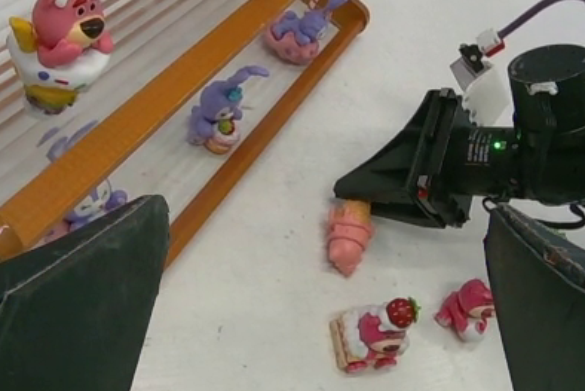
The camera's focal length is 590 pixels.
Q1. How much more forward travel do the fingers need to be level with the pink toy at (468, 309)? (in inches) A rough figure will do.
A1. 5 inches in the pointing direction.

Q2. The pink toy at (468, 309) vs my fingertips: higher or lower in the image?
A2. In the image, the pink toy at (468, 309) appears lower than the fingertips.

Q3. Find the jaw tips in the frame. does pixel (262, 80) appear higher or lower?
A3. In the frame, pixel (262, 80) appears higher than the jaw tips.

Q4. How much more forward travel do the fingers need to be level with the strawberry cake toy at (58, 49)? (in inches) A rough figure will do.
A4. 4 inches in the pointing direction.

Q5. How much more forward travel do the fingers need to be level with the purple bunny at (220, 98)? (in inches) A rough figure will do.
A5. 9 inches in the pointing direction.

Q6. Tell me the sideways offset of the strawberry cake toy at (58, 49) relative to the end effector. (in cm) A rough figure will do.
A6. Should be 12 centimeters to the left.

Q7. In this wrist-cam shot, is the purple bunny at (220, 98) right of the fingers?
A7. No.

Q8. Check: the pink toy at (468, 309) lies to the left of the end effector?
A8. No.

